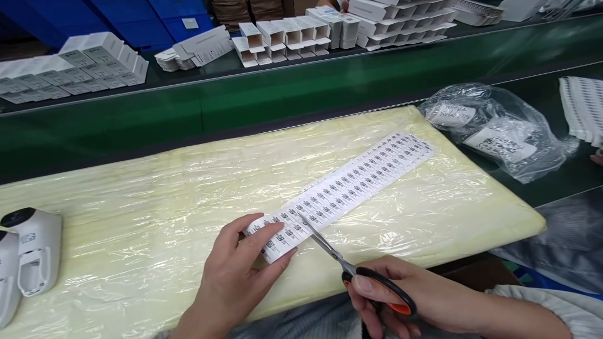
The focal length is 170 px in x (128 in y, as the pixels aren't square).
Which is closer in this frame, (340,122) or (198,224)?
(198,224)

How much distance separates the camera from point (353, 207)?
0.257 metres

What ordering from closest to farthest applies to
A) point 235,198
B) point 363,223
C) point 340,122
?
point 363,223 → point 235,198 → point 340,122

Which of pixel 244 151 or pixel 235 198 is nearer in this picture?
pixel 235 198

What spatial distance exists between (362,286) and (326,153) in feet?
0.805

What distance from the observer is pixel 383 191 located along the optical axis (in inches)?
11.16

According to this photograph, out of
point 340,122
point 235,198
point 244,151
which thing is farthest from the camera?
point 340,122

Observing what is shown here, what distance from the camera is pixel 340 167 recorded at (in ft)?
1.000

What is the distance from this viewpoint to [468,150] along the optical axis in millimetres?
352

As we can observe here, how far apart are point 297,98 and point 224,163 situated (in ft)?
1.042

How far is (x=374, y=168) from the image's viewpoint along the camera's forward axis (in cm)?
30.0

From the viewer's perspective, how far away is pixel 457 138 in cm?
35.9

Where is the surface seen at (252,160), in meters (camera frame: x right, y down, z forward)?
(-0.091, -0.021, 0.317)

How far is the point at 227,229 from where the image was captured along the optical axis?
193 millimetres

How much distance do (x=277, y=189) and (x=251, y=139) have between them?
0.151 m

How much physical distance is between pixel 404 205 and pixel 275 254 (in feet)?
0.689

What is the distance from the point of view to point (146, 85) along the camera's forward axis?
51.3 cm

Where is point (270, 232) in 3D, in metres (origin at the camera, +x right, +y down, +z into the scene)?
(-0.035, 0.094, 0.195)

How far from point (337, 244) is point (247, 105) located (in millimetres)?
456

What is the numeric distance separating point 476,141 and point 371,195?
0.856 feet

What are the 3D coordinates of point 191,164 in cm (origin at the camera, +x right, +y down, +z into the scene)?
(-20.0, -1.2, 31.0)

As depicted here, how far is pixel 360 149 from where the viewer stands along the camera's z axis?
32.7 centimetres

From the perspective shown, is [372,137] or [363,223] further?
[372,137]
